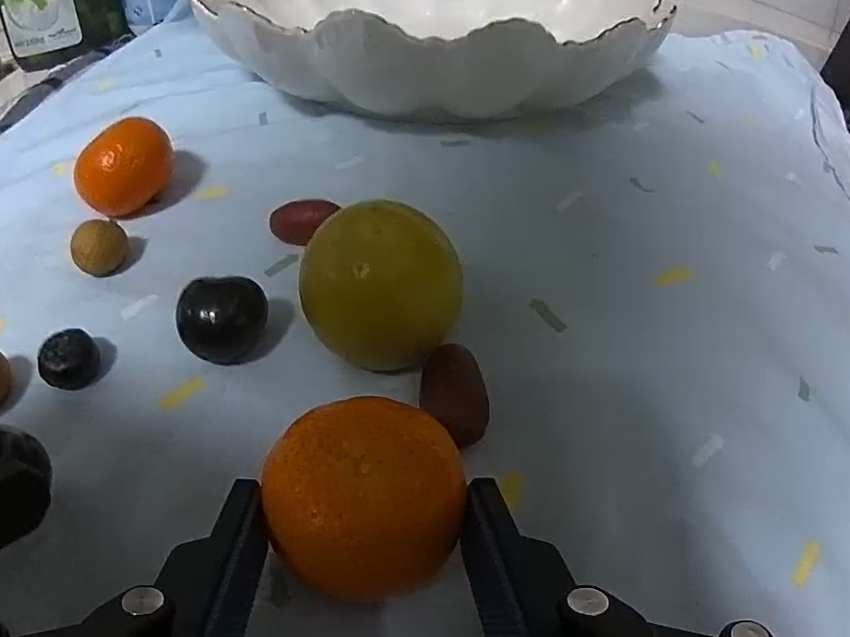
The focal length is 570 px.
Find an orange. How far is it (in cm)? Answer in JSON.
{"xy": [363, 480], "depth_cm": 10.3}
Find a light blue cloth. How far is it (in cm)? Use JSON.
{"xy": [748, 426], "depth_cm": 14.4}
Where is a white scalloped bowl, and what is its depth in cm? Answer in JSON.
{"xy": [517, 55], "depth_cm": 20.1}
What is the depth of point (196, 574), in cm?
8.5
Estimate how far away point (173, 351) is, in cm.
17.5
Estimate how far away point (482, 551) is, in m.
0.095
